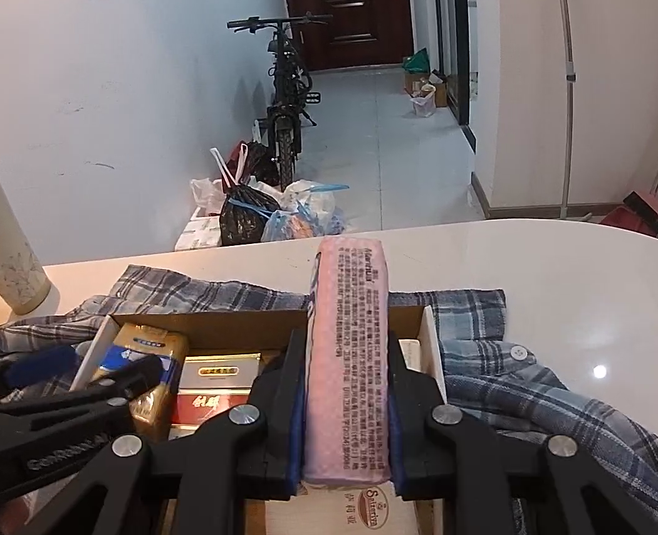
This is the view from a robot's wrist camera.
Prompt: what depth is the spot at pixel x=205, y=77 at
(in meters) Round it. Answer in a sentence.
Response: From the viewpoint of this photo, the spot at pixel x=205, y=77 is 1.67 m away.

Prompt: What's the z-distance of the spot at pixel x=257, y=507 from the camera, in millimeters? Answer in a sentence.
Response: In camera coordinates, the spot at pixel x=257, y=507 has a depth of 189 mm.

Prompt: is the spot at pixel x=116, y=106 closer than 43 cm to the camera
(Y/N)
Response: N

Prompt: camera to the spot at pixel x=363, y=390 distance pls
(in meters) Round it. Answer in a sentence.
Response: From the viewpoint of this photo, the spot at pixel x=363, y=390 is 0.09 m away.

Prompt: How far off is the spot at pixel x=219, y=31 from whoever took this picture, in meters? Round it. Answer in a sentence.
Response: The spot at pixel x=219, y=31 appears at a camera distance of 1.78 m.

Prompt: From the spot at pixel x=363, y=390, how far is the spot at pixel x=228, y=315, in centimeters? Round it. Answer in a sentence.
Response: The vector from the spot at pixel x=363, y=390 to the spot at pixel x=228, y=315 has a length of 18 cm.

